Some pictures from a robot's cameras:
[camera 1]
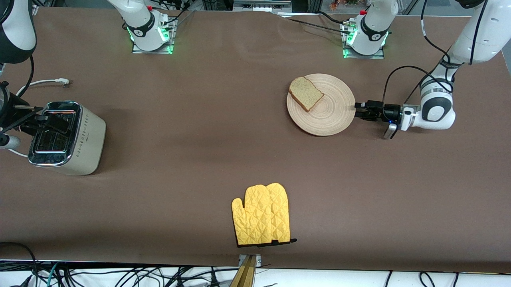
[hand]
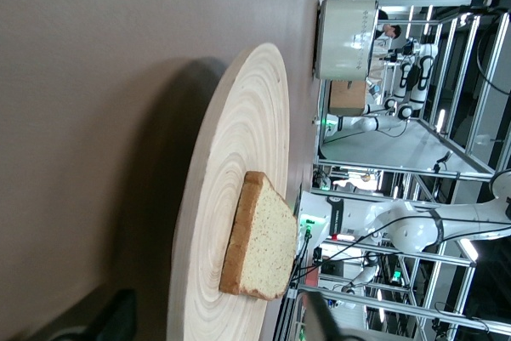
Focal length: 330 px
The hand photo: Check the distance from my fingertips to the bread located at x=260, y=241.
0.158 metres
